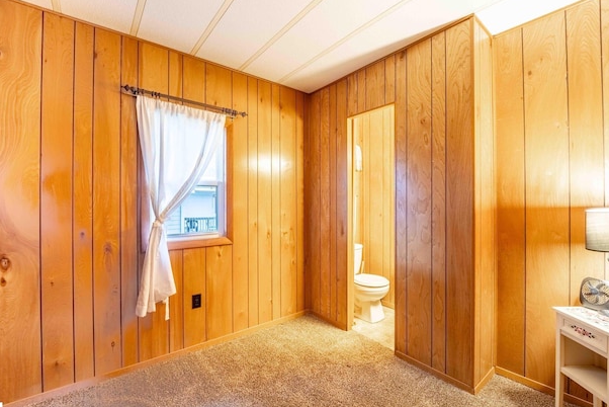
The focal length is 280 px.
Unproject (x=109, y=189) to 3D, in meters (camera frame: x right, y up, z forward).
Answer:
(-1.36, 0.09, 1.98)

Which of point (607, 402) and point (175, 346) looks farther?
point (175, 346)

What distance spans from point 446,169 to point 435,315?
103cm

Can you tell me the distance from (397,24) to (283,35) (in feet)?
2.56

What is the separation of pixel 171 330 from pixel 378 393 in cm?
159

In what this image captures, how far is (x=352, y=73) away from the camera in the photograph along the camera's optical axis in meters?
2.63

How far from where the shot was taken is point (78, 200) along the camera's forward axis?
187 cm

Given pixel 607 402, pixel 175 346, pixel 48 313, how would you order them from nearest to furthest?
pixel 607 402, pixel 48 313, pixel 175 346

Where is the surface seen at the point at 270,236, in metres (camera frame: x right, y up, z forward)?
(-0.34, -0.33, 2.82)

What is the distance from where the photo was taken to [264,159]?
9.07 feet

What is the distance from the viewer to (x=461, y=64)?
1856 millimetres

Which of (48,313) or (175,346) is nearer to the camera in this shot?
(48,313)

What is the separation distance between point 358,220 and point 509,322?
1.91 metres

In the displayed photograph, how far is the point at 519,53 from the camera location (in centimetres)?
193

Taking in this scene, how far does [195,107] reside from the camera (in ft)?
7.66

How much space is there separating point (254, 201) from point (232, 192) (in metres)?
0.24

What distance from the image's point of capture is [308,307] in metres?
3.12

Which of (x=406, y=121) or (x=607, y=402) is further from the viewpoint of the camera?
(x=406, y=121)

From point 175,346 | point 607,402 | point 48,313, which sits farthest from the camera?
point 175,346

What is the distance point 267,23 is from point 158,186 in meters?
1.37

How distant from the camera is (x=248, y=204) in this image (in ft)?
8.70

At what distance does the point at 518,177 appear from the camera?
1.94 metres

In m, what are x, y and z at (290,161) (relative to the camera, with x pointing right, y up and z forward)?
(-0.14, 0.44, 2.98)
